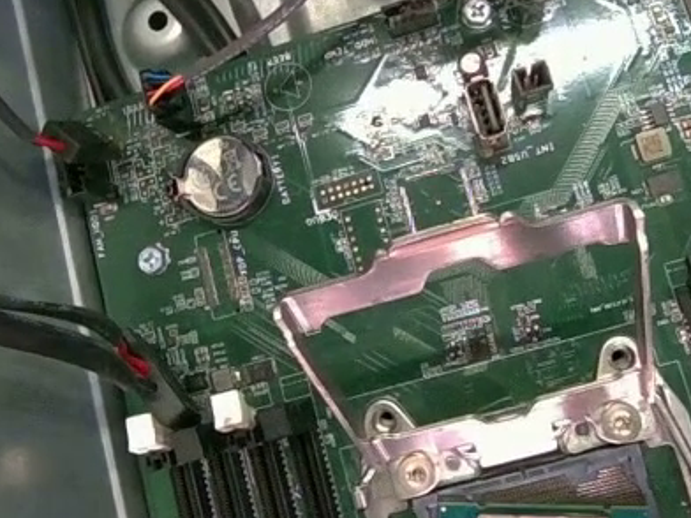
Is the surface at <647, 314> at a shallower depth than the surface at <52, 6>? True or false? True.
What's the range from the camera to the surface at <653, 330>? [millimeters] 154 mm.
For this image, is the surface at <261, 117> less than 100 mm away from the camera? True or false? False.
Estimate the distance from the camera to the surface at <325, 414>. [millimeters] 168 mm.
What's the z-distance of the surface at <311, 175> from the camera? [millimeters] 171 mm.
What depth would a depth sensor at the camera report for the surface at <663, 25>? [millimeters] 156 mm.
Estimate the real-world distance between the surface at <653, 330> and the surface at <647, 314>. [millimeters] 10 mm.
